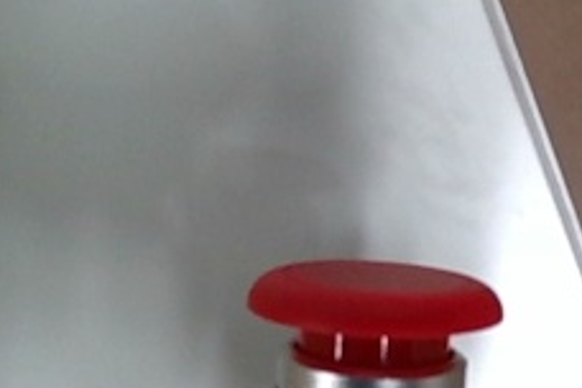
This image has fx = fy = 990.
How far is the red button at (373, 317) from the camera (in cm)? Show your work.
Physical size ≈ 3.6 cm
Opposite edges: (255, 313), (495, 323)
Size in pixels = √((495 − 255)² + (323 − 313)²) = 240 px
Distance from the camera = focal length × physical size ÷ size in pixels = 990 × 3.6 ÷ 240 = 14.8 cm
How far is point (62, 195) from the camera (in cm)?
23.1
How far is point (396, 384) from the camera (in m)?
0.142
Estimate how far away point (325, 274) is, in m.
0.159
